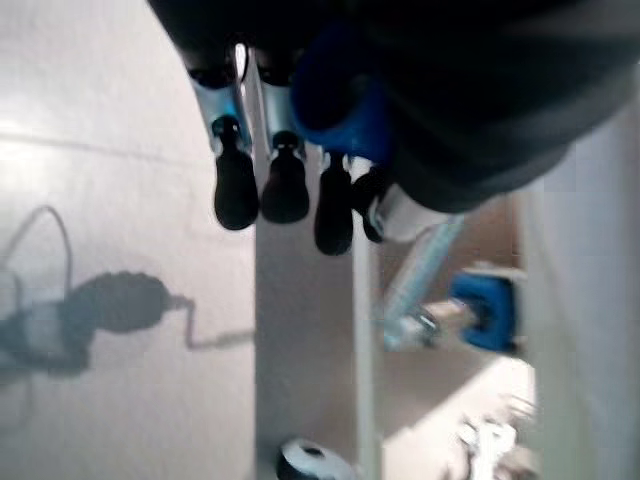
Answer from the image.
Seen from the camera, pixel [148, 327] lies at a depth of 44.2 cm.
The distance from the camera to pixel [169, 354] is 45.6 cm.
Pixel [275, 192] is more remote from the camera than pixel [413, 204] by 4.0 cm.
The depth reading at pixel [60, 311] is 38.3 cm.
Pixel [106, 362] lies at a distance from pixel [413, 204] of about 47.0 cm.
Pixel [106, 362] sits 40.7 cm from the camera.
